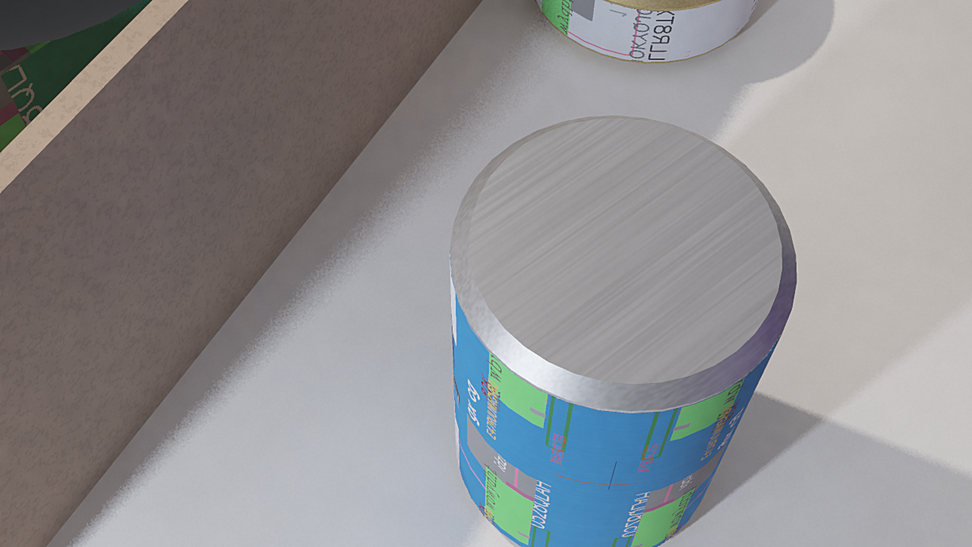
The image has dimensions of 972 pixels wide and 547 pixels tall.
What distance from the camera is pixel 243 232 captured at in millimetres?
346

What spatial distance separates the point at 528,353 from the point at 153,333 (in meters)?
0.14

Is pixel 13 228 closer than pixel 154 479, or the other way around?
pixel 13 228

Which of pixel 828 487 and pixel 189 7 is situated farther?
pixel 828 487

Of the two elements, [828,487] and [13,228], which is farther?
[828,487]

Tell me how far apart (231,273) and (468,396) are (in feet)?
0.36

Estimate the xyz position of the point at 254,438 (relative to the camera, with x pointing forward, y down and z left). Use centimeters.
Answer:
(34.3, 4.8, 6.7)

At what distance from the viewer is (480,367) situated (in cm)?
25.2

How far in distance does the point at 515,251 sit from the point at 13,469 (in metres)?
0.14

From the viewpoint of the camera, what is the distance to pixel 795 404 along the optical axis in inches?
13.80

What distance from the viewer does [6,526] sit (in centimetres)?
30.3

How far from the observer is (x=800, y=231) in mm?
382

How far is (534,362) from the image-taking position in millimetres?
235

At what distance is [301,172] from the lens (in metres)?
0.36

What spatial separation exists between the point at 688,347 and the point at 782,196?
0.551ft

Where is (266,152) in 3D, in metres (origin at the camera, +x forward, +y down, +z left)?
(0.337, -0.035, 0.062)

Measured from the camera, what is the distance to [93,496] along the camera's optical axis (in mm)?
334
